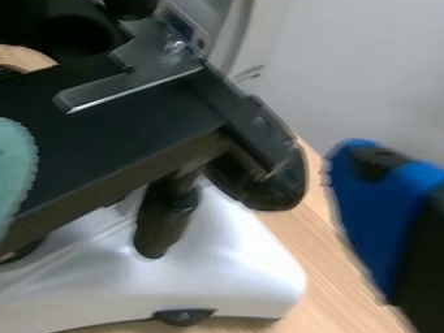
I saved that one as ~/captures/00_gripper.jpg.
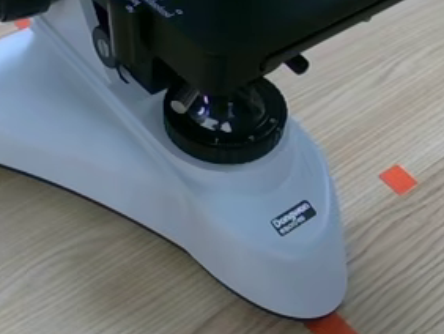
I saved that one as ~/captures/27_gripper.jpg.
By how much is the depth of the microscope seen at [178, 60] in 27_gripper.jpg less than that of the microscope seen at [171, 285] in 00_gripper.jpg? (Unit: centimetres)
9.4 cm

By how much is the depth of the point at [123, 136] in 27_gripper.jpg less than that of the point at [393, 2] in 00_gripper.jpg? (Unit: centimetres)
88.4 cm

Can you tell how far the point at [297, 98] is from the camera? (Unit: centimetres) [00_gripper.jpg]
roughly 141.7 cm

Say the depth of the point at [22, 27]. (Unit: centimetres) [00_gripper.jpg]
roughly 18.1 cm

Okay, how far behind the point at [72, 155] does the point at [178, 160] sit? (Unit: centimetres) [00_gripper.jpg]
roughly 2.7 cm

